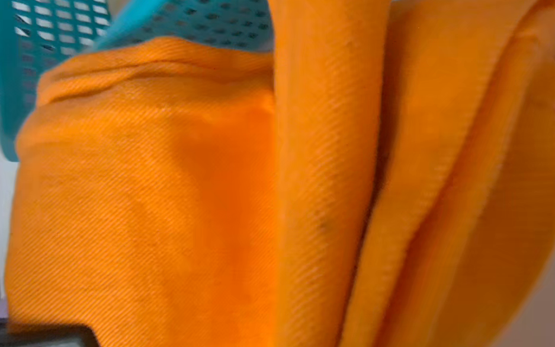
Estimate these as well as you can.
Input: Depth reading at the spot at pixel 76,178? I need it in cm. Number only.
Output: 15.5
Input: Under 30 cm from the camera, the spot at pixel 109,239? True or false?
Output: true
Input: If I'm looking through this camera, how far away is the spot at pixel 93,287? I need it in cm. Number only.
Output: 14.9
Input: Q: distance between the spot at pixel 109,239 and the spot at pixel 93,287? I need it in cm. Number only.
Output: 1.7
Input: What's the range from the camera to the spot at pixel 233,323? I need it in cm. Number only.
Output: 15.0
